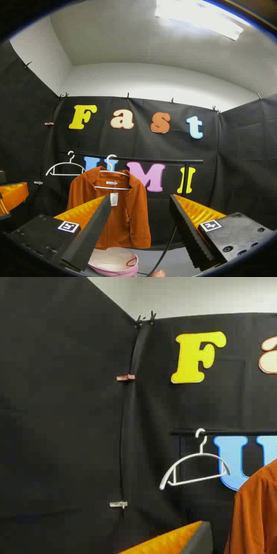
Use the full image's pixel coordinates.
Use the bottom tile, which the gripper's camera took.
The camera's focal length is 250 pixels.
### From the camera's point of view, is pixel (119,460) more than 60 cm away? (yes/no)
Yes.

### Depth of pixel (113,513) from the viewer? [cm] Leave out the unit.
116

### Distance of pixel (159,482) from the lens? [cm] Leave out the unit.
121

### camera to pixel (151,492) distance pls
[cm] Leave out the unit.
122

